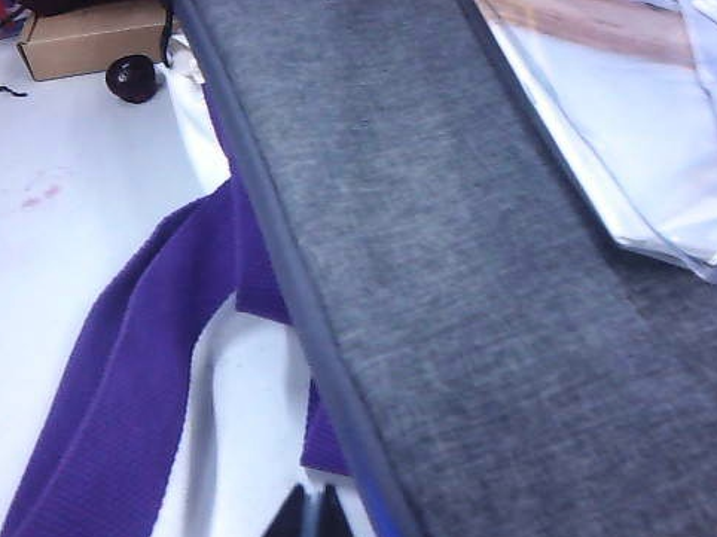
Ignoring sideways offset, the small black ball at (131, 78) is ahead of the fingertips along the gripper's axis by 13.2 inches.
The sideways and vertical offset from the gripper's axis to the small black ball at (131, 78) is 5.8 inches to the left and 2.1 inches down.
